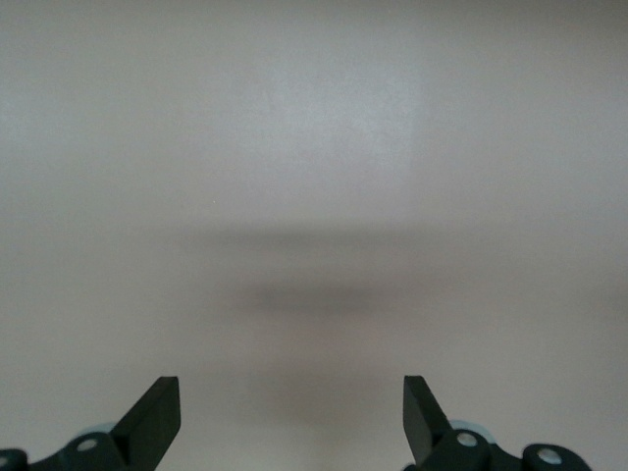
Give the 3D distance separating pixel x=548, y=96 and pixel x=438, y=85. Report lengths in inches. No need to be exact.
Approximately 6 in.
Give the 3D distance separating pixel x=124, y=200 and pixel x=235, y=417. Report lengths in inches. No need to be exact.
Approximately 14 in.
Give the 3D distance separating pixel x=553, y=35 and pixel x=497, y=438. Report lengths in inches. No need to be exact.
Approximately 22 in.
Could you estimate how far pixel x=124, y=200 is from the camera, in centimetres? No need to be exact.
Estimated at 52 cm.
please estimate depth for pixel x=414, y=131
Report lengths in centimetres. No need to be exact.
That's 49 cm.
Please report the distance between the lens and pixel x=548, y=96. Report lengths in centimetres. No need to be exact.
It's about 48 cm away.
